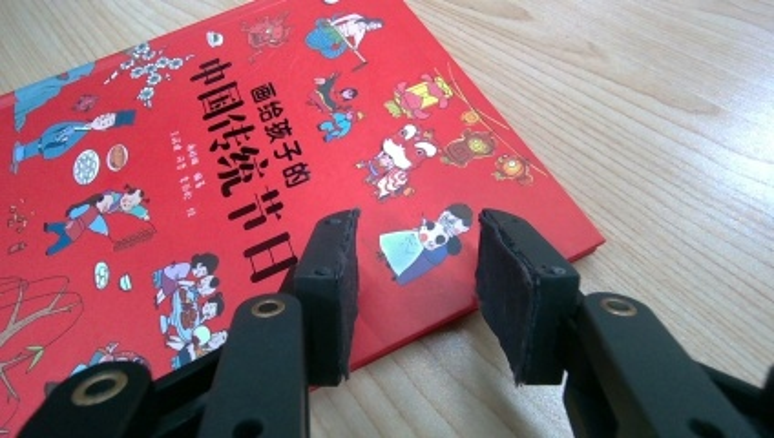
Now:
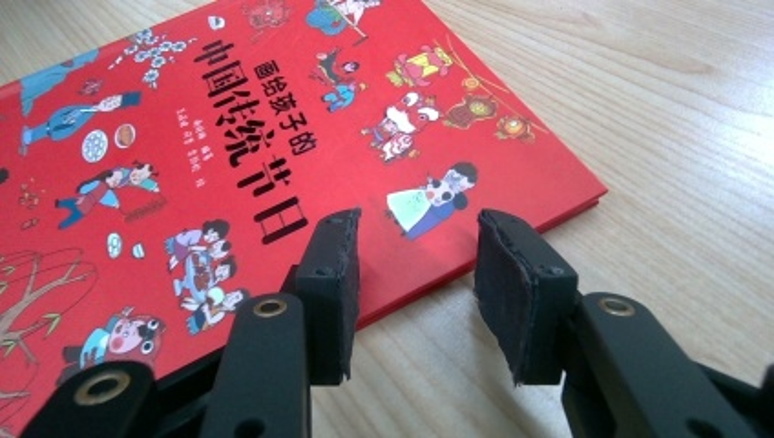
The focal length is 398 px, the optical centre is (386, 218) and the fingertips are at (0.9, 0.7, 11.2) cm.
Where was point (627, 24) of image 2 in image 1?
[633, 57]
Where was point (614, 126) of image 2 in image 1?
[615, 167]
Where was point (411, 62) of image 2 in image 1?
[410, 92]
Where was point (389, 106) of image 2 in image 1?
[386, 139]
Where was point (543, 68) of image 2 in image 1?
[545, 101]
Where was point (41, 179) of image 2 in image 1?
[30, 200]
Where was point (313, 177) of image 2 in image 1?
[305, 212]
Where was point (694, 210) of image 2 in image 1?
[693, 262]
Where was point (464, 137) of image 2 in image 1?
[461, 176]
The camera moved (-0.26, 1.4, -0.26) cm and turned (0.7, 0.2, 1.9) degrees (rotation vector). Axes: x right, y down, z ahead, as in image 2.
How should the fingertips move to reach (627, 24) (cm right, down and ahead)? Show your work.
Match in image 1: (633, 57)
Lens distortion: small
Without the rotation = (633, 57) rotated by (-0.7, -0.2, -1.9) degrees = (625, 55)
Disparity in y = 55 - 24 = 31 px
Pixels from centre = 55 - 218 = -163 px
Depth = (focal length × move down - pixels from centre × move ahead) / disparity = (398 × 1.4 - (-163) × (-0.26)) / 31 = (557.2 - 42.38) / 31 = 514.82 / 31 = 16.6 cm
Right of the camera ≈ 10.2 cm
Down from the camera ≈ -8.2 cm
From the fingertips = (right, down, depth) - fingertips = (10.2, -8.2, 16.6) - (0.9, 0.7, 11.2) = (9.3, -8.9, 5.4) cm
Between the fingers? no
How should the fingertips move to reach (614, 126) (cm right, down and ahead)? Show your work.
Match in image 1: (615, 167)
Lens distortion: small
Without the rotation = (615, 167) rotated by (-0.7, -0.2, -1.9) degrees = (611, 165)
Disparity in y = 165 - 126 = 39 px
Pixels from centre = 165 - 218 = -53 px
Depth = (focal length × move down - pixels from centre × move ahead) / disparity = (398 × 1.4 - (-53) × (-0.26)) / 39 = (557.2 - 13.78) / 39 = 543.42 / 39 = 13.9 cm
Right of the camera = (x - centre x) × depth / focal length = (614 - 386) × 13.9 / 398 = 8.0 cm
Down from the camera = (y - centre y) × depth / focal length = (126 - 218) × 13.9 / 398 = -3.2 cm
From the fingertips = (right, down, depth) - fingertips = (8.0, -3.2, 13.9) - (0.9, 0.7, 11.2) = (7.1, -3.9, 2.7) cm
Between the fingers? no
